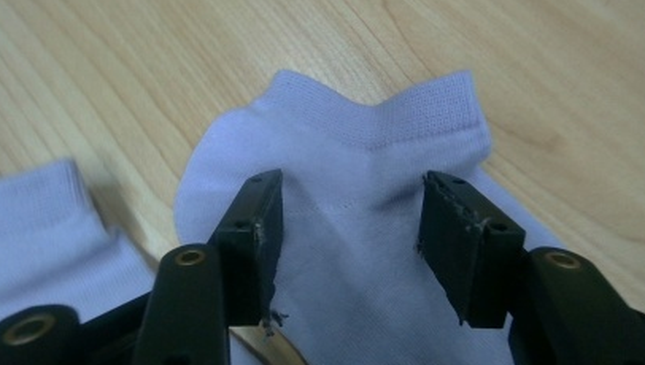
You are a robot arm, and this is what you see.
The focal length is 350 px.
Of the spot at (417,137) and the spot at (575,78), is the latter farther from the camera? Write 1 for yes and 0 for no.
1

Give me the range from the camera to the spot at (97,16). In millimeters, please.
Roughly 133 millimetres from the viewpoint.

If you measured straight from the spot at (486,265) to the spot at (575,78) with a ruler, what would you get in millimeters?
My estimate is 104 millimetres.

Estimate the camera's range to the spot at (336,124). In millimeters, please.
104 millimetres, roughly.

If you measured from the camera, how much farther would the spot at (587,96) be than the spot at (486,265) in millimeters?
About 60 millimetres further away.

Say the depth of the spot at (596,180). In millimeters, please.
The camera is 119 millimetres from the spot at (596,180).

